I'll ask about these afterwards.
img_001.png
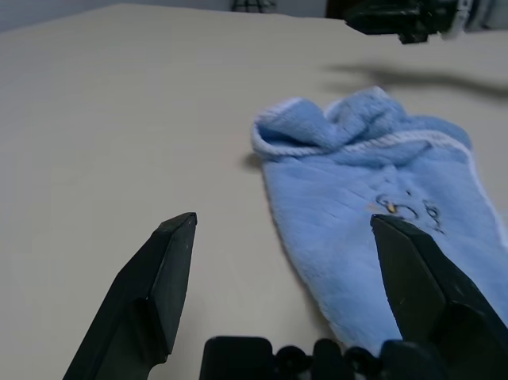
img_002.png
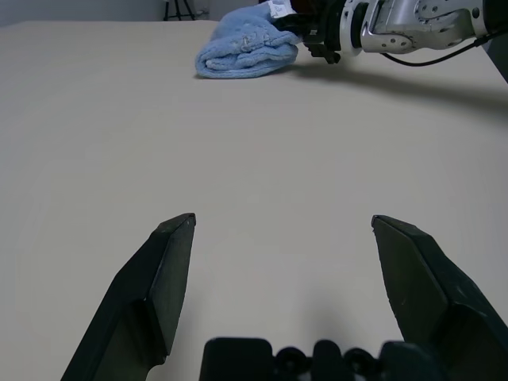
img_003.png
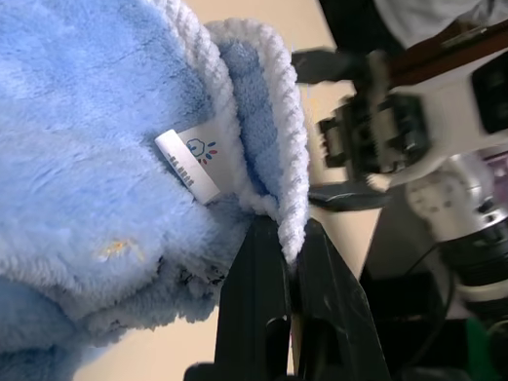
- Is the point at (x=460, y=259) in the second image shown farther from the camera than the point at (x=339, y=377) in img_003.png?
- Yep.
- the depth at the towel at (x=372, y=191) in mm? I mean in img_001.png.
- Approximately 261 millimetres.
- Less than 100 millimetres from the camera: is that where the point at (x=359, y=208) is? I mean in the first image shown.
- Nope.
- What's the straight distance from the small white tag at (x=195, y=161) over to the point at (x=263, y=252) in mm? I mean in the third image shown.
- Approximately 48 millimetres.
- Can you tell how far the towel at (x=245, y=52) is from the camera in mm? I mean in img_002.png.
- Approximately 440 millimetres.
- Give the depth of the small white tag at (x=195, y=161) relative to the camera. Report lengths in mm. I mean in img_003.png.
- Approximately 128 millimetres.
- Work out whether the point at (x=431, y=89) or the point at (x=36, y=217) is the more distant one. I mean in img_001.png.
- The point at (x=431, y=89).
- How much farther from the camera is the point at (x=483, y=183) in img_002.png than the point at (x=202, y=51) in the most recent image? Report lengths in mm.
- 119 millimetres.
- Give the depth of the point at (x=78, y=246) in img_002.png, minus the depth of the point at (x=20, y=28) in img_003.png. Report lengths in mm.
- 117 millimetres.
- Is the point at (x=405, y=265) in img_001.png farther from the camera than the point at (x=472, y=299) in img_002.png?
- Yep.
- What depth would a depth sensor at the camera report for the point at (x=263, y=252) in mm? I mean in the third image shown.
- Approximately 93 millimetres.
